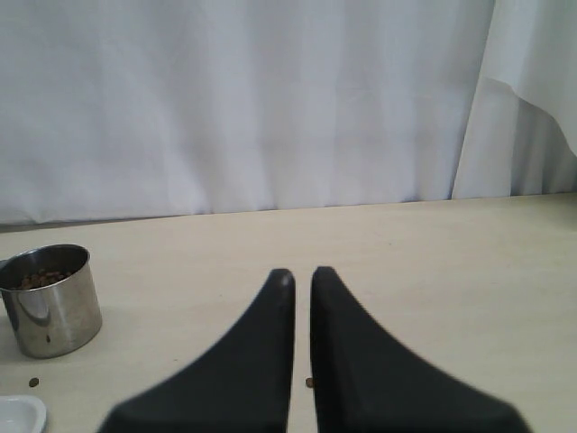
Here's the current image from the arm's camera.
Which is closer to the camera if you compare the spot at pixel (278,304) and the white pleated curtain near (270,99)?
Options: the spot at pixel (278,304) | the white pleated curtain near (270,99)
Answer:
the spot at pixel (278,304)
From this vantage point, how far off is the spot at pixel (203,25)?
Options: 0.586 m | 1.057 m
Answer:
0.586 m
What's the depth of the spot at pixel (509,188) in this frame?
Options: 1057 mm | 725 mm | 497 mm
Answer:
725 mm
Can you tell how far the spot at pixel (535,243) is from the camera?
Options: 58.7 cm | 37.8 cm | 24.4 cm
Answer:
58.7 cm
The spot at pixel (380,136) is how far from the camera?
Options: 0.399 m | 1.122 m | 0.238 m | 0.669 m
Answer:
0.669 m
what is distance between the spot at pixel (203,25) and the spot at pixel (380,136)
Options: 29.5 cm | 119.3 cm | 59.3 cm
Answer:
29.5 cm
